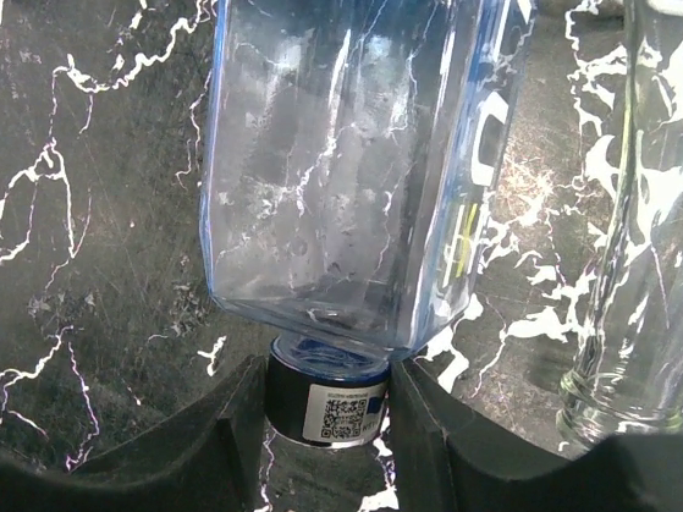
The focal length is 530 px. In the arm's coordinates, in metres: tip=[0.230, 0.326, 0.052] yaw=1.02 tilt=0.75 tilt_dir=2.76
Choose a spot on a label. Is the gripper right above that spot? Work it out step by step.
Label: pixel (343, 409)
Going straight down, the gripper lands at: (329, 366)
Error right in the picture ≈ 0.007 m
Error up in the picture ≈ -0.004 m
Picture right, in the arm's axes = (cos(yaw), sin(yaw)) = (cos(1.02), sin(1.02)) = (0.523, 0.852)
Picture up, in the arm's axes = (-sin(yaw), cos(yaw)) = (-0.852, 0.523)
Move = error right × picture right + error up × picture up = 0.007 × (0.523, 0.852) + (-0.004) × (-0.852, 0.523) = (0.007, 0.004) m
New position = tip + move = (0.230, 0.326) + (0.007, 0.004) = (0.237, 0.330) m
Length of the move = √(0.007² + 0.004²) = 0.008 m
Lined up (within 0.02 m)? 0.008 < 0.02, so yes
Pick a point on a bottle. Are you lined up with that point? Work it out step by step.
Bottle: pixel (365, 88)
Going straight down, the gripper lands at: (329, 366)
Error right in the picture ≈ 0.014 m
Error up in the picture ≈ 0.065 m
Picture right, in the arm's axes = (cos(yaw), sin(yaw)) = (cos(1.02), sin(1.02)) = (0.523, 0.852)
Picture up, in the arm's axes = (-sin(yaw), cos(yaw)) = (-0.852, 0.523)
Move = error right × picture right + error up × picture up = 0.014 × (0.523, 0.852) + 0.065 × (-0.852, 0.523) = (-0.048, 0.046) m
New position = tip + move = (0.230, 0.326) + (-0.048, 0.046) = (0.182, 0.372) m
Length of the move = √((-0.048)² + 0.046²) = 0.066 m
Lined up (within 0.02 m)? 0.066 ≥ 0.02, so no
